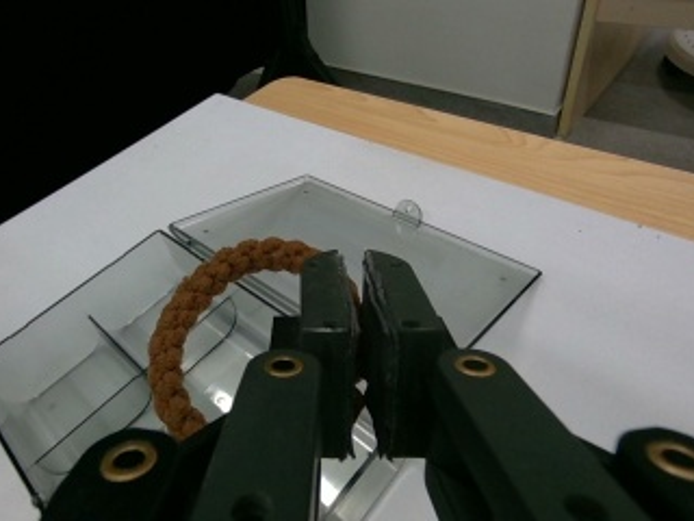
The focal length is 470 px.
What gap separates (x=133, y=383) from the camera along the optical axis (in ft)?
0.81

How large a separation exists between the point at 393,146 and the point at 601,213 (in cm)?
17.9

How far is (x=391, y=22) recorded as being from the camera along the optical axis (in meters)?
1.45

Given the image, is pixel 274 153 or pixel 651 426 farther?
pixel 274 153

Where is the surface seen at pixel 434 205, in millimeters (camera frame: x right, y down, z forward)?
(59, -38, 327)

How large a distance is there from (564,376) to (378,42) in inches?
58.69

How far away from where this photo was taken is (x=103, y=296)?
0.26 metres

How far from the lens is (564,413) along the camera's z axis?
0.22 m

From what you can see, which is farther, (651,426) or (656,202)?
(656,202)

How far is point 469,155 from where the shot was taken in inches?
15.64

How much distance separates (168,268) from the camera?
285 millimetres

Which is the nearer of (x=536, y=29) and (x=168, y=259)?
(x=168, y=259)

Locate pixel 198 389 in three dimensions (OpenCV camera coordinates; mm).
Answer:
(-78, 67, 241)

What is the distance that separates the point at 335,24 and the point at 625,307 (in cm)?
155.3

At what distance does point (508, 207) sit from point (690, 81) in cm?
165.7

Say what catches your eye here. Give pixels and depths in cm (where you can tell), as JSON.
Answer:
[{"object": "box", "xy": [70, 380], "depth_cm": 25.4}, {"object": "brown braided ring", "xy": [194, 311]}]

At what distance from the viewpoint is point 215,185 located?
374 mm

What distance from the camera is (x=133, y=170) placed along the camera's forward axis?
0.41 metres
